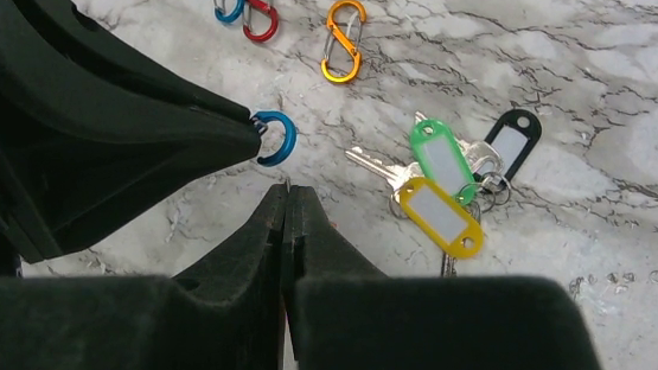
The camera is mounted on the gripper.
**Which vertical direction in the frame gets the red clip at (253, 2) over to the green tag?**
Down.

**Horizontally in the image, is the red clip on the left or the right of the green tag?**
Left.

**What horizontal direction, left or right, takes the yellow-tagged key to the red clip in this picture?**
Left.

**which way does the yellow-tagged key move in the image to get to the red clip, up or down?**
Up.

